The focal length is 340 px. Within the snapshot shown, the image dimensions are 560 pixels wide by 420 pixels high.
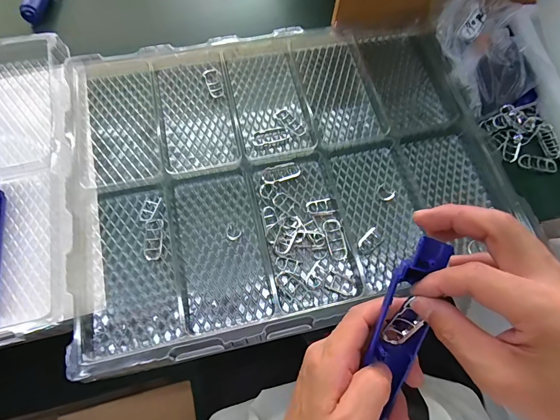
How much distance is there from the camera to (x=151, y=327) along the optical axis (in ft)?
1.254

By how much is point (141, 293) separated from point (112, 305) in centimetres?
3.4

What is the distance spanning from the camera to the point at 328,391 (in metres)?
0.233

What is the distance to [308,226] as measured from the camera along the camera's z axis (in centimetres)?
43.4

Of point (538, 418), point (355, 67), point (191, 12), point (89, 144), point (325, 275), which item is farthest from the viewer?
point (191, 12)

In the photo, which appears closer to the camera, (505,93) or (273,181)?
(273,181)

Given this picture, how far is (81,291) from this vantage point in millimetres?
385

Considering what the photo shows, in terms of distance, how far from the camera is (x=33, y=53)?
20.30 inches

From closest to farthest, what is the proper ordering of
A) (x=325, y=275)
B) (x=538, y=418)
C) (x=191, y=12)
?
(x=538, y=418), (x=325, y=275), (x=191, y=12)

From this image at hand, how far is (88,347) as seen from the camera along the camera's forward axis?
1.198ft

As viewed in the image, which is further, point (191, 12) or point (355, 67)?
point (191, 12)

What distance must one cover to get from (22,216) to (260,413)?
0.388m

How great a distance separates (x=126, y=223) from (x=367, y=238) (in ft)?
0.997

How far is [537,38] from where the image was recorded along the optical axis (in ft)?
1.728

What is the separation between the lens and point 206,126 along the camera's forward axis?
49.0 cm

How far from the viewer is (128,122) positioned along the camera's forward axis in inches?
19.08

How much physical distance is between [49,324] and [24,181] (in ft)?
0.663

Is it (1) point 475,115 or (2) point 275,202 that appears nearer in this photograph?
(2) point 275,202

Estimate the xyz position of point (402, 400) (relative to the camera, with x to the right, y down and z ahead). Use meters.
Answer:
(0.096, 0.150, 0.267)

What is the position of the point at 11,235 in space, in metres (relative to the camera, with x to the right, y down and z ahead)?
(-0.329, 0.032, 0.416)

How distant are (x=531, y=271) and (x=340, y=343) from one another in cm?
12.9

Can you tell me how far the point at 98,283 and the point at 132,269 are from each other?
1.54 inches

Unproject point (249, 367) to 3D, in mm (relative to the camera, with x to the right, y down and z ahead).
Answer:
(-42, 220, 473)
